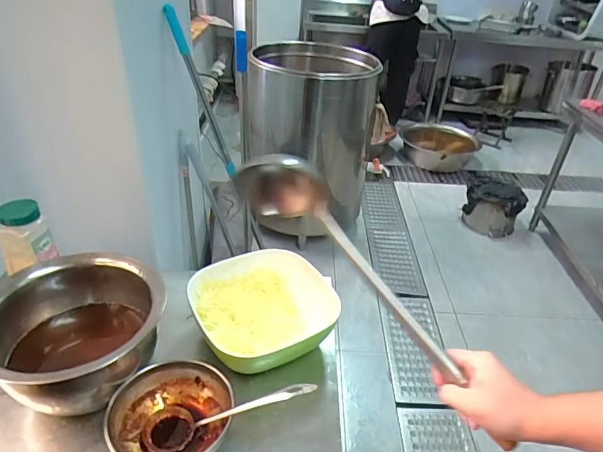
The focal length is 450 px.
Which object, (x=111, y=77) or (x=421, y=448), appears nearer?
(x=111, y=77)

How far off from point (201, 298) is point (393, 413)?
3.665 ft

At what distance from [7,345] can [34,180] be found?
0.603 meters

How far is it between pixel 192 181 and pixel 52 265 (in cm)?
80.5

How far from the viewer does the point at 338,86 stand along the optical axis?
2.110m

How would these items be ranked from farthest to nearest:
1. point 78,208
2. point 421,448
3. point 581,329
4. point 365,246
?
point 365,246 → point 581,329 → point 421,448 → point 78,208

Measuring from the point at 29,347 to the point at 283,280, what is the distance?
1.482ft

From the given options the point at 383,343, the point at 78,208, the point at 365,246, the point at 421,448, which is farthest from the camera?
the point at 365,246

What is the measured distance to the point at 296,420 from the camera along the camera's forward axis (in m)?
0.741

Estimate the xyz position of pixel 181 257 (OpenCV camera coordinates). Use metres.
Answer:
(-0.414, 0.107, 1.580)

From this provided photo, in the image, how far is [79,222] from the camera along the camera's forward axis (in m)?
1.326

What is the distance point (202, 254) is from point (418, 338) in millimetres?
1275

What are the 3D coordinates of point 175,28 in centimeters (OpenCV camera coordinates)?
(-33.9, -53.2, 124.6)

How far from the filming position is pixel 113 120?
1.132 m

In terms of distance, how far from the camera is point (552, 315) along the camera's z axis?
7.191ft

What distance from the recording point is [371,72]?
2282 mm

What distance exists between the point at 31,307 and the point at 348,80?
168.2 cm

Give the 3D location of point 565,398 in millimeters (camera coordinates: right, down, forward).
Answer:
(279, 183, 466)

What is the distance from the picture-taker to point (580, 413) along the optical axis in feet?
1.477

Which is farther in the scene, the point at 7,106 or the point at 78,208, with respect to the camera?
the point at 78,208

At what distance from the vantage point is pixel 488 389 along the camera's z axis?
1.606 feet

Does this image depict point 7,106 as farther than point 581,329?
No

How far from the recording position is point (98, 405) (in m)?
0.700
